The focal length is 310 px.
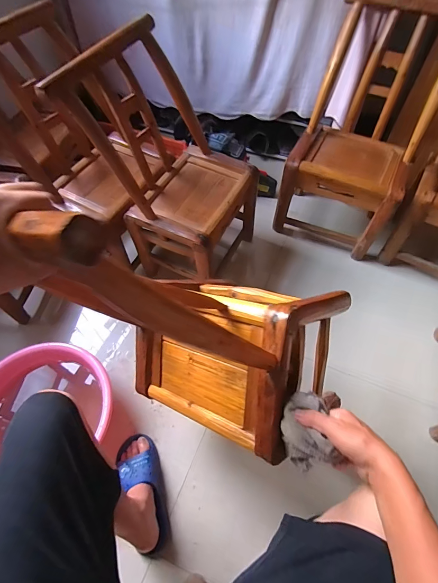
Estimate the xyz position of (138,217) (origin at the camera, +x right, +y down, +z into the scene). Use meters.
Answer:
(-0.230, -0.211, 0.893)

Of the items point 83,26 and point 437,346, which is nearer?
point 437,346

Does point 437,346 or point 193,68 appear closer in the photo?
point 437,346

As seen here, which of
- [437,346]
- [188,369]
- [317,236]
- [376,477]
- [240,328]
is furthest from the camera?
[317,236]

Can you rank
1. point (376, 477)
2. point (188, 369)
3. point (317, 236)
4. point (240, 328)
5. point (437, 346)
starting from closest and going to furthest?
point (376, 477), point (240, 328), point (188, 369), point (437, 346), point (317, 236)

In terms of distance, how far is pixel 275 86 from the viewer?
119.1 cm

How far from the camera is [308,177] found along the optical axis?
3.325 feet

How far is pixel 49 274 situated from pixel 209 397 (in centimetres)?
40.9

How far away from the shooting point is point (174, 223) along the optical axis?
86.8 cm

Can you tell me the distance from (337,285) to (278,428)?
0.767 meters

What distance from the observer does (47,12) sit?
83.4 cm

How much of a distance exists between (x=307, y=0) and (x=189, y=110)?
19.86 inches

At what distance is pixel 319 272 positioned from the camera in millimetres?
1165

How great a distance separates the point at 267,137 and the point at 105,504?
4.807 ft

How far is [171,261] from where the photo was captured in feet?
3.858

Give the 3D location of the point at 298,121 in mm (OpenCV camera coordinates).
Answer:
(321, -692, 1267)

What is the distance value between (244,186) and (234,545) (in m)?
0.947

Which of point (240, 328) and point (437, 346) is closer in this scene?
point (240, 328)

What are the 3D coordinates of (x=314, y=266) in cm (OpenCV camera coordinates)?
(35.9, -9.4, 117.5)

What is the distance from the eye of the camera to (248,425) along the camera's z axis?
0.539m

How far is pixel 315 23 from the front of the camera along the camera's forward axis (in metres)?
0.998

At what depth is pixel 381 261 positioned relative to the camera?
3.734 ft

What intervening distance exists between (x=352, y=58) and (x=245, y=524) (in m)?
1.396
